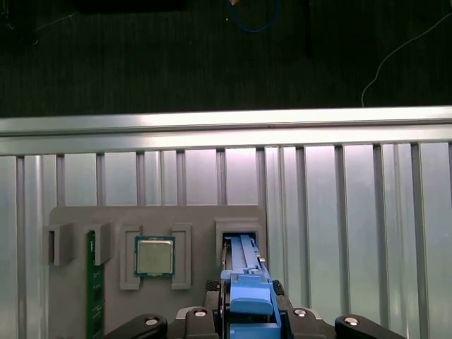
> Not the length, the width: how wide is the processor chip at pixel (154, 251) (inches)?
About 1.4 inches.
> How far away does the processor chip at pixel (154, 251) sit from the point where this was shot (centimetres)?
About 25.3 centimetres.
